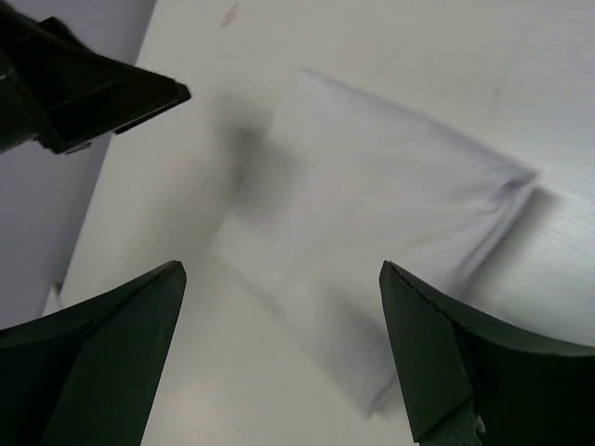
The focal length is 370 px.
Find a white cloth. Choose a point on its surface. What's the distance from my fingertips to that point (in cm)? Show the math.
Where the fingertips would meet: pixel (282, 269), depth ≈ 14.9 cm
White cloth: pixel (358, 183), depth ≈ 31.5 cm
Forward = object depth - fingertip depth = 31.5 - 14.9 = 16.6 cm
Right of the fingertips ≈ 5.9 cm
Down from the fingertips ≈ -5.6 cm
Straight-line distance = sqrt(forward^2 + right^2 + down^2) = sqrt(16.6^2 + 5.9^2 + (-5.6)^2) = 18.5 cm
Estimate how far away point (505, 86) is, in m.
0.25
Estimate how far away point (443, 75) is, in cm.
27.6
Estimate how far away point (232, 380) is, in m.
0.39
